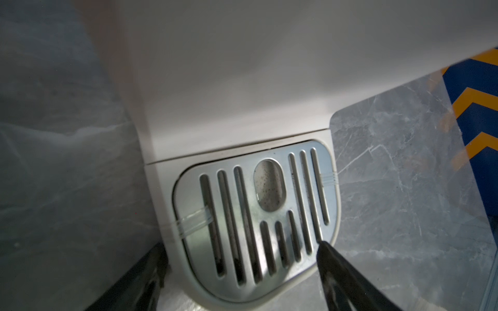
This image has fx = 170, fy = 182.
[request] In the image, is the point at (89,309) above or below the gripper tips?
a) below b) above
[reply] a
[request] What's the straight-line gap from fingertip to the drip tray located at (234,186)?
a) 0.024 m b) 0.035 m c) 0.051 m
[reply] b
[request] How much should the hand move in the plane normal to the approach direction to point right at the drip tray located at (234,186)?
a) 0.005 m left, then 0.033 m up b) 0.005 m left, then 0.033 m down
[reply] a
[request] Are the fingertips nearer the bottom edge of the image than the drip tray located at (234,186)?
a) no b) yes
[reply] b
